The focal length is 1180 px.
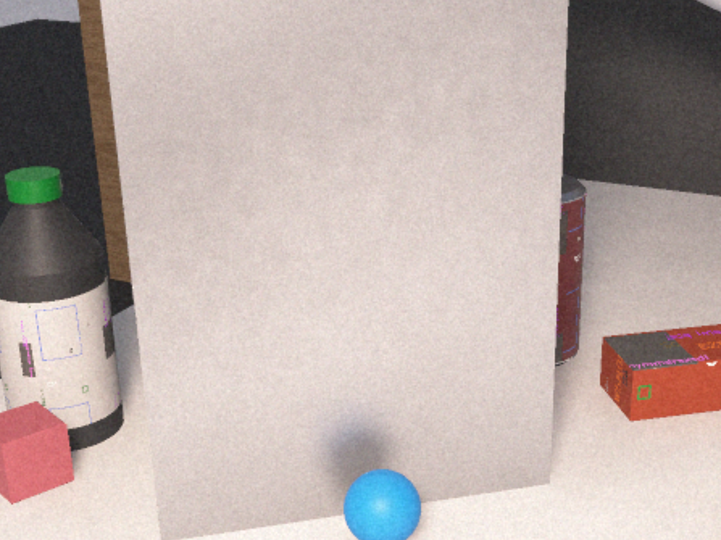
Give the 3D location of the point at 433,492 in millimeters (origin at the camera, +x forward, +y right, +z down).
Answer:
(641, 40, 121)

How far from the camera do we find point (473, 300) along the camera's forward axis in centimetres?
60.6

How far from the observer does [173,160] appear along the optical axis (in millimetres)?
548

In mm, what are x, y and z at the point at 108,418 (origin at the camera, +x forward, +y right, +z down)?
(720, -152, 90)

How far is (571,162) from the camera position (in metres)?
1.300

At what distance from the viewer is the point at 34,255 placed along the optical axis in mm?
670

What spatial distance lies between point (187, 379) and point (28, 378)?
0.150 m

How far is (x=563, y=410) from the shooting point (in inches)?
29.02

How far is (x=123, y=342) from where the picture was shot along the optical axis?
33.65 inches

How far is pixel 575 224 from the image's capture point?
2.497 ft

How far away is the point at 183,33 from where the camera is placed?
0.529 metres

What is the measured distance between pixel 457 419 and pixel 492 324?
56 mm

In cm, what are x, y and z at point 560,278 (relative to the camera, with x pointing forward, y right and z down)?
(76.8, 13.0, 0.5)

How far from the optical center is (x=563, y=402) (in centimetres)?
74.7
